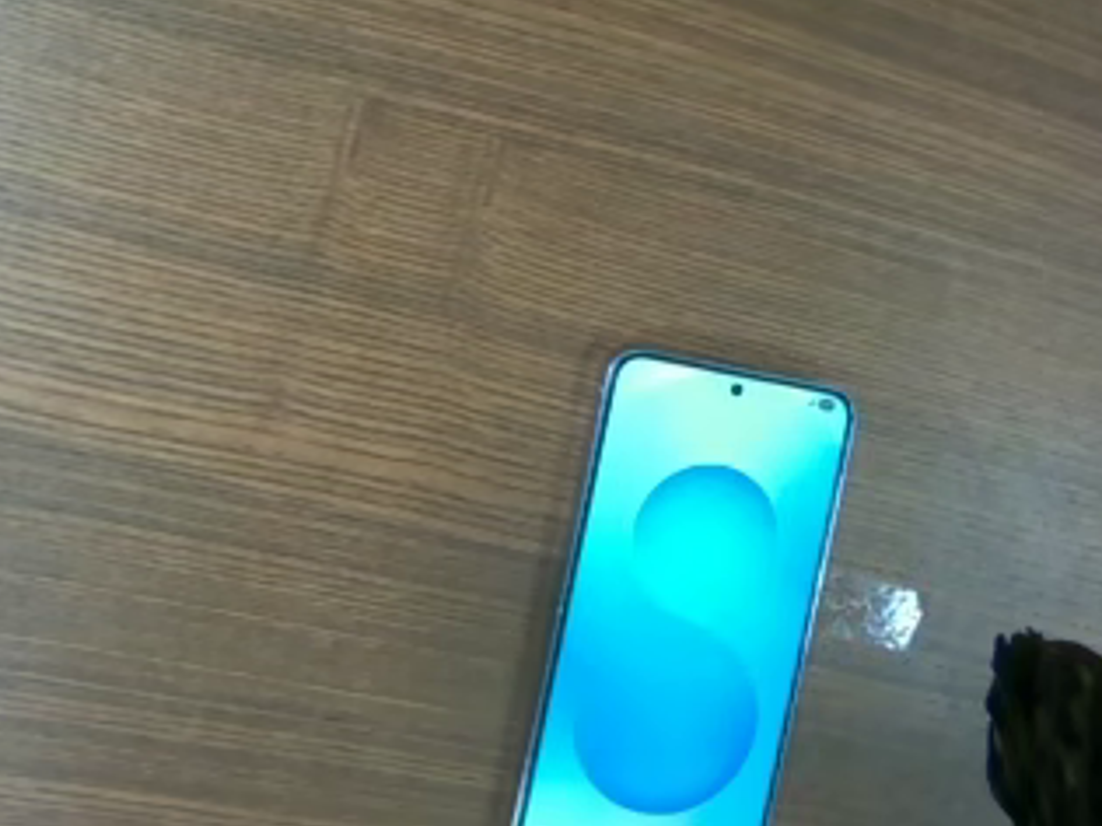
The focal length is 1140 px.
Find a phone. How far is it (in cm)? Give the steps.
Position in the image: (729, 442)
Endpoints: (560, 613), (800, 664)
Size in the image = sqrt((800 - 560)^2 + (664 - 613)^2) = 245 px
True size: about 6.8 cm
Distance from the camera = focal length * true size / size in the image = 1140 * 6.8 / 245 = 31.6 cm
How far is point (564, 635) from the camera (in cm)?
29.8
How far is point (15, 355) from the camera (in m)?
0.275
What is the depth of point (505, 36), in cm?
29.5
